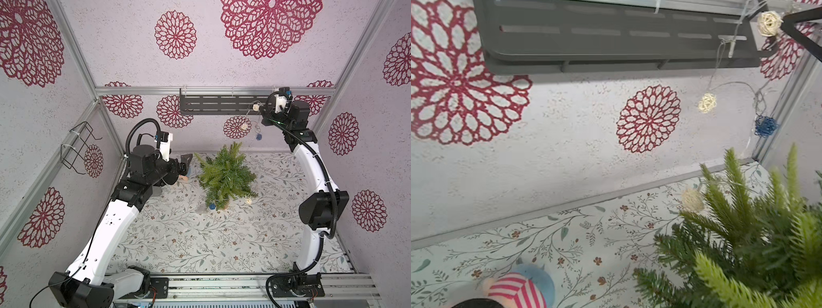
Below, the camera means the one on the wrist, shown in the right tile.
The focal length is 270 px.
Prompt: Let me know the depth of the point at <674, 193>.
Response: Maybe 67.7 centimeters.

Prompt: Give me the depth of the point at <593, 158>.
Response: Somewhere near 61.8 centimeters.

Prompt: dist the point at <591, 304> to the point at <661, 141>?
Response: Looks like 37.2 centimeters.

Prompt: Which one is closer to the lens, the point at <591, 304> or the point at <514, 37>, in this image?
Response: It's the point at <514, 37>.

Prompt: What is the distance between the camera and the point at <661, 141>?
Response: Roughly 66.1 centimeters from the viewpoint.

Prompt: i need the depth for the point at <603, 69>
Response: Somewhere near 39.1 centimeters.

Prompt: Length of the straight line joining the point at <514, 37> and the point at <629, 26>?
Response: approx 15.9 centimeters

